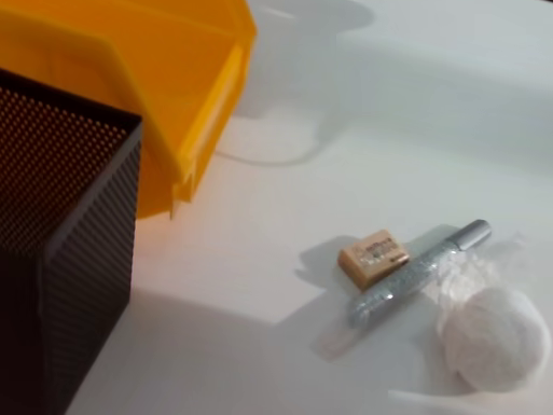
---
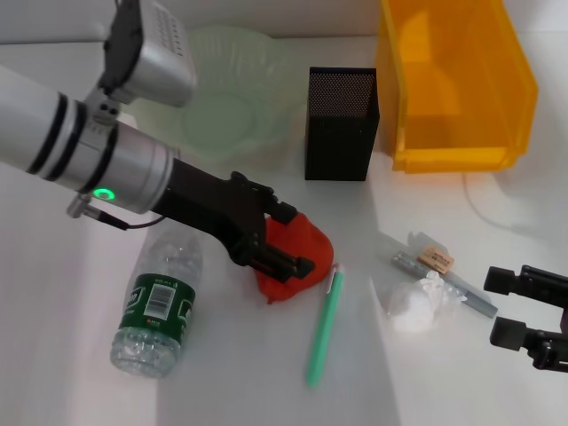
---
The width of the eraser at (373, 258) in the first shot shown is 0.022 m.
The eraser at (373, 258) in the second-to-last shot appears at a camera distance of 0.343 m.
